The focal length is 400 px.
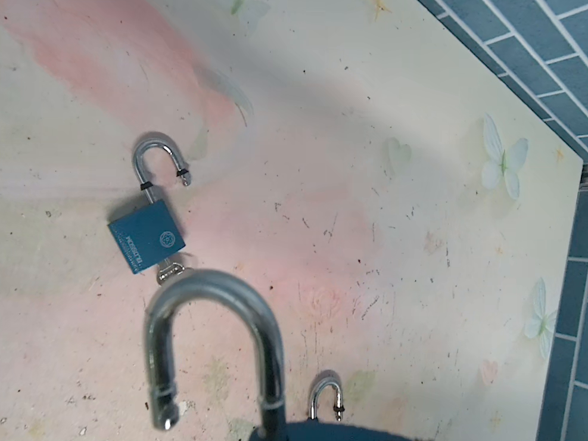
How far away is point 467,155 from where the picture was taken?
0.461 meters

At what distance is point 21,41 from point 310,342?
284 millimetres

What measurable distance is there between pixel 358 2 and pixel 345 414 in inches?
14.31

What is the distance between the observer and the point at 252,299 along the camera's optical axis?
87mm

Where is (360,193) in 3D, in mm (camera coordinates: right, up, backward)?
(65, 23, -380)

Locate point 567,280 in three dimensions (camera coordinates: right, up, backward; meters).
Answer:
(0.471, -0.099, -0.646)

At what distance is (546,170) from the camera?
553 mm

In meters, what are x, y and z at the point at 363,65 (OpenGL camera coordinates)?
(0.067, 0.136, -0.378)

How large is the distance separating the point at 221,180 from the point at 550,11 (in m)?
0.359

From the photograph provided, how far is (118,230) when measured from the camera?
0.267m

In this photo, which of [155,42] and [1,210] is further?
[155,42]

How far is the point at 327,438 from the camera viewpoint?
0.286ft

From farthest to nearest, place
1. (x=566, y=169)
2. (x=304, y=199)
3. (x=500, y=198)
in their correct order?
(x=566, y=169)
(x=500, y=198)
(x=304, y=199)

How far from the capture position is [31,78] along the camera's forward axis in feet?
0.835

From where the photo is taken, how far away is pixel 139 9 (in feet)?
0.927

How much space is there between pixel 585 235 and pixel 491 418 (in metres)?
0.354

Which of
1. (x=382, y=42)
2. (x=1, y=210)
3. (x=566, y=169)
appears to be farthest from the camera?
(x=566, y=169)

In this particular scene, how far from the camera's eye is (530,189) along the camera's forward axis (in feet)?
1.750

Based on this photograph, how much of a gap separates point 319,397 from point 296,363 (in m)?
0.042

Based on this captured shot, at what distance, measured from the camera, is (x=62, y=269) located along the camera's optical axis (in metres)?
0.264

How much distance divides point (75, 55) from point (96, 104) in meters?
0.029

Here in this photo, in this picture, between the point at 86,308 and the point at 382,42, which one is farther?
the point at 382,42

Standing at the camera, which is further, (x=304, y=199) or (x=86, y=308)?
(x=304, y=199)
